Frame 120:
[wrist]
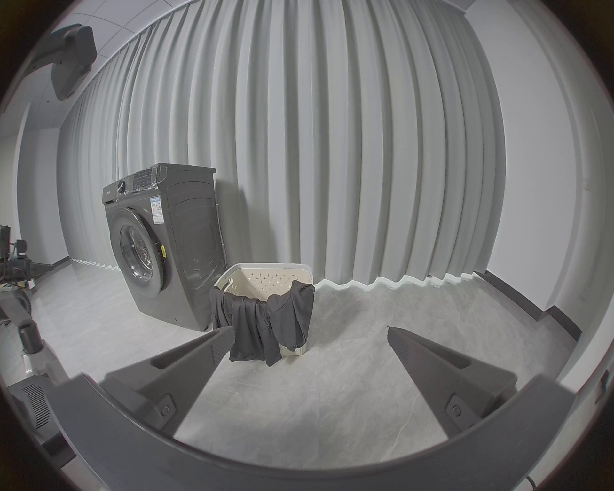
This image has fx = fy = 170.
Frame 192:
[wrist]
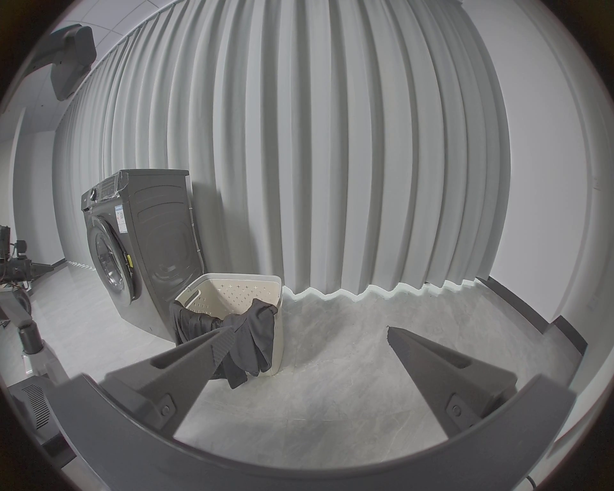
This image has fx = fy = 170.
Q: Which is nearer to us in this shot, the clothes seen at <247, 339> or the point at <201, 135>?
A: clothes seen at <247, 339>
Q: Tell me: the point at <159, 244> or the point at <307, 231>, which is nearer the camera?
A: point at <159, 244>
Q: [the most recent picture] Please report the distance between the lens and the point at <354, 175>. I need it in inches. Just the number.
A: 33.8
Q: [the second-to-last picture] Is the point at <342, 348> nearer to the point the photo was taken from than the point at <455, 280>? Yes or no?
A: Yes
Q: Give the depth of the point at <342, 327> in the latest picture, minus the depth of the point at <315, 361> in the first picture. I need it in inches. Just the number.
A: 7.3
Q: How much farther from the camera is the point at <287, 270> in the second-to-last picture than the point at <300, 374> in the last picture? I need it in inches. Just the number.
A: 8.0
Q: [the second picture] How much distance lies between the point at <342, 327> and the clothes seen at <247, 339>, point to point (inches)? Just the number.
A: 21.9
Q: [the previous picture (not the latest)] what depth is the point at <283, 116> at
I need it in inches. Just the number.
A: 32.1
